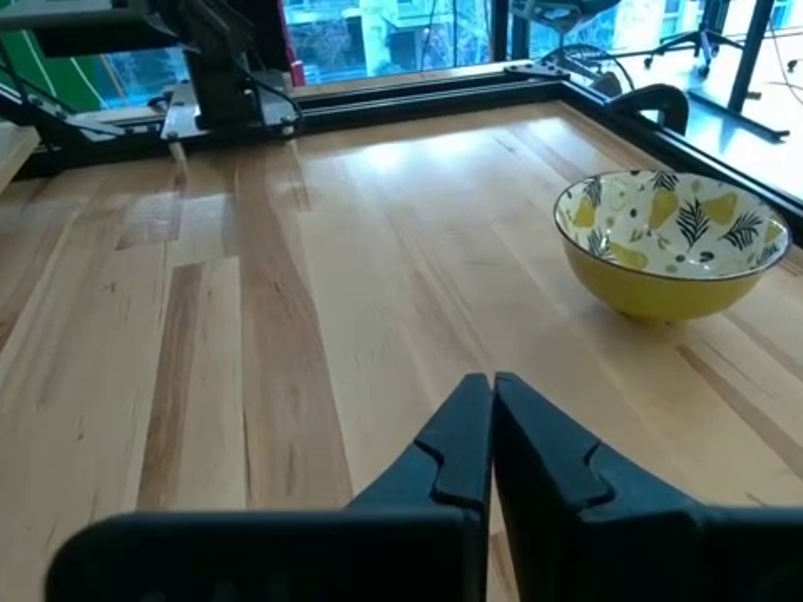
- is the patterned bowl located at column 676, row 239 thinner than 200 millimeters across
Write 1 for yes and 0 for no.
- 1
- Work out how far the patterned bowl located at column 676, row 239 is from the camera's viewpoint. No need to be exact.
- 339 millimeters
